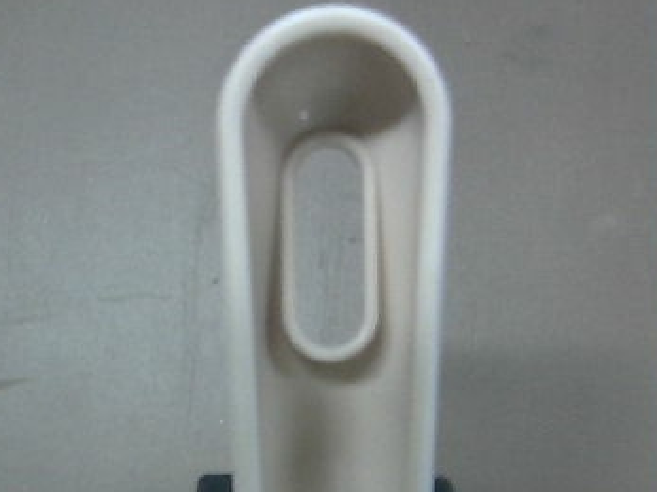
Input: Compare the depth of the spot at pixel column 400, row 48 and the spot at pixel column 44, row 197; which is closer to the camera?
Output: spot at pixel column 400, row 48
Input: Along the viewing direction, how far away is the spot at pixel column 220, row 309? Give it in inches. Roughly is fine. Number only.
Output: 9
Input: From the camera, how far is the spot at pixel column 61, row 341? Give it in inches. Roughly is fine. Number only.
Output: 9
